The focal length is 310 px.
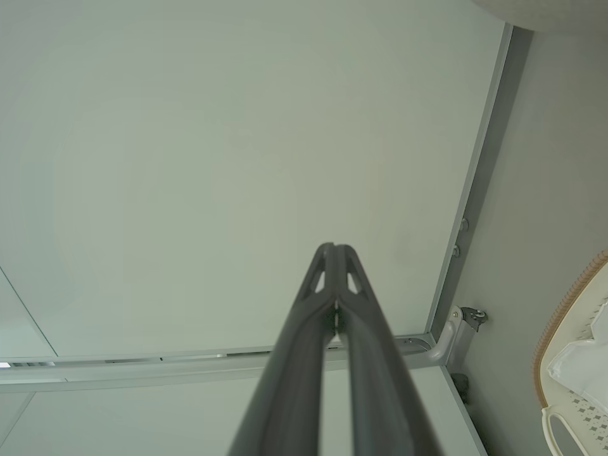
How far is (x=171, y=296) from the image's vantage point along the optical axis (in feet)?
2.854

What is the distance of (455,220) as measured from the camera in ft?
2.685

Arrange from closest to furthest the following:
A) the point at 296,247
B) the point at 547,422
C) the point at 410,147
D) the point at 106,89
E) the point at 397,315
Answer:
the point at 547,422, the point at 106,89, the point at 410,147, the point at 296,247, the point at 397,315

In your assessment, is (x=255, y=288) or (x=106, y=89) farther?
(x=255, y=288)

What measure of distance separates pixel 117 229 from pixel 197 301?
0.907 feet

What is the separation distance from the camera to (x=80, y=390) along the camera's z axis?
2.875 ft

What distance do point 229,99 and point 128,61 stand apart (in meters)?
0.186

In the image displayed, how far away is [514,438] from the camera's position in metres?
0.673

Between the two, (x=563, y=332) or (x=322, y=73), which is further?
(x=322, y=73)

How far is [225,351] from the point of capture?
999 mm

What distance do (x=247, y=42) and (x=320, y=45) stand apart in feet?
0.453

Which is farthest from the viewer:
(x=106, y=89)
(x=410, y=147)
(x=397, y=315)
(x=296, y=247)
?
(x=397, y=315)

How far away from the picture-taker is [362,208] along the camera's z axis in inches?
31.06

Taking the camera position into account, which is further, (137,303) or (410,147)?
(137,303)

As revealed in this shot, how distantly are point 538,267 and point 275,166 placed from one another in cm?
61.7

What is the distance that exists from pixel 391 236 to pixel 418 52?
428 mm

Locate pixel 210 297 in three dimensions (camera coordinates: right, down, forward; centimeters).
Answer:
(-26.2, 19.7, 88.7)

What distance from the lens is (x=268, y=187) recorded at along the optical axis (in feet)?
2.456

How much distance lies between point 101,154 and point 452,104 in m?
0.746

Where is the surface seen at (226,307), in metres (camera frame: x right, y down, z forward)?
(-0.224, 0.230, 0.909)

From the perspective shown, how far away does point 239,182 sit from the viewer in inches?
28.94

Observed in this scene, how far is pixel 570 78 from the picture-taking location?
54.3 cm

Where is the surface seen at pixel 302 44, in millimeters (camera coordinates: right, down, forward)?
(-1, -349, 614)
